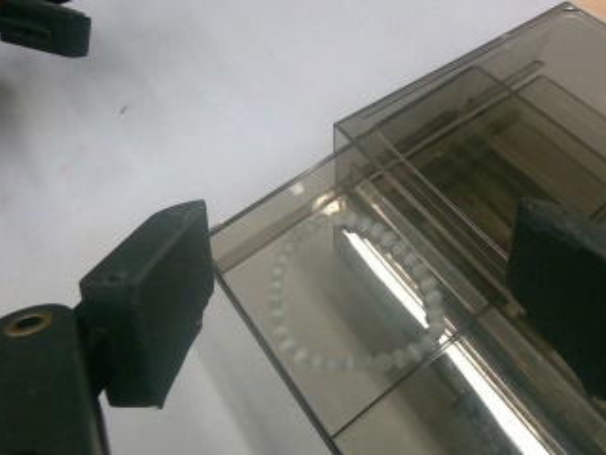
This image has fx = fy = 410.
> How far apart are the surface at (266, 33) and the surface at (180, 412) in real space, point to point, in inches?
about 11.2 in
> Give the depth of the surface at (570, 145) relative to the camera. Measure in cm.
about 20.2 cm
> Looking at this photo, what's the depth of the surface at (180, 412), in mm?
about 201 mm
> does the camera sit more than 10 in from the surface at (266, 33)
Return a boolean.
true
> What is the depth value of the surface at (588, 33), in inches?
about 7.0 in
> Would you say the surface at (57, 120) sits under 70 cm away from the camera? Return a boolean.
true
